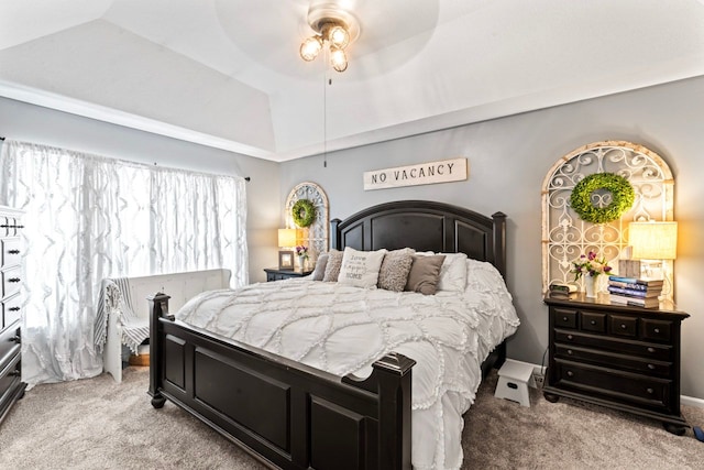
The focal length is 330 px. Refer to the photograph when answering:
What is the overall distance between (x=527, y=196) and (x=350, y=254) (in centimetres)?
181

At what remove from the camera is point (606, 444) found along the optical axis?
208cm

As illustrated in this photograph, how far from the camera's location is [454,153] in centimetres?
362

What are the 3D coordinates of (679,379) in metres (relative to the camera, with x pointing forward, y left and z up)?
(2.18, -2.16, -0.95)

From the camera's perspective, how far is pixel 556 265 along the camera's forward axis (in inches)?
120

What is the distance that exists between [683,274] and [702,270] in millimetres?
108

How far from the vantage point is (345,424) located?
1425 millimetres

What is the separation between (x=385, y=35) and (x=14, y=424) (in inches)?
155

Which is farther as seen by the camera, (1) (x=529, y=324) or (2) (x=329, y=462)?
(1) (x=529, y=324)

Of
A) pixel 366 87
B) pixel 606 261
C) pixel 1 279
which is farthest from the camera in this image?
pixel 366 87

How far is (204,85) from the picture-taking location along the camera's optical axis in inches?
133

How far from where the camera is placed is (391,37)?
2650 mm

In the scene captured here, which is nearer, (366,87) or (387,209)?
(366,87)

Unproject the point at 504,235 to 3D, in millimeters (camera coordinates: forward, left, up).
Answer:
(3242, -1493, 0)

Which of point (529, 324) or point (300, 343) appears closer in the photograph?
point (300, 343)

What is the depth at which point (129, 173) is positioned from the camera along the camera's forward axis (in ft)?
11.9

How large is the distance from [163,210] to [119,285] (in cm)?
97

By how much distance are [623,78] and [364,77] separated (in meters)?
2.10

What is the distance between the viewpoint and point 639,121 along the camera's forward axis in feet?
8.87

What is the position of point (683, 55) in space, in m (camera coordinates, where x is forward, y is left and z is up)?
(2.28, -2.29, 1.24)

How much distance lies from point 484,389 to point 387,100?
2.83 meters

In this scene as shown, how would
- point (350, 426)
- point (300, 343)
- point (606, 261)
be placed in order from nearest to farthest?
point (350, 426)
point (300, 343)
point (606, 261)

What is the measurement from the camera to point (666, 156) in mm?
2609
